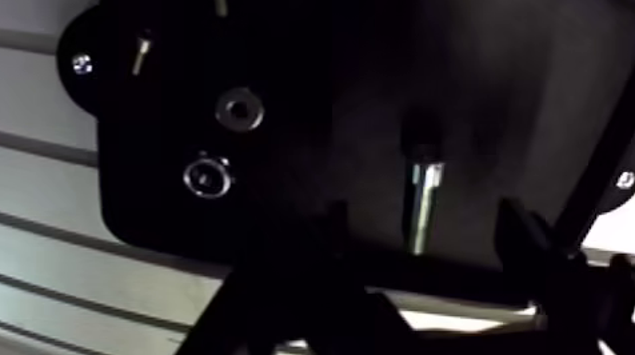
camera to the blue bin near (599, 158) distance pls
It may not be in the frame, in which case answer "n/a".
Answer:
n/a
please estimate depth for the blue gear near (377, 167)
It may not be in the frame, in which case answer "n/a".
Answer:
n/a
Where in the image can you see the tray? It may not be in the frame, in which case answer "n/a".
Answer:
(522, 54)
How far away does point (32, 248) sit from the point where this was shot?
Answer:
24 centimeters
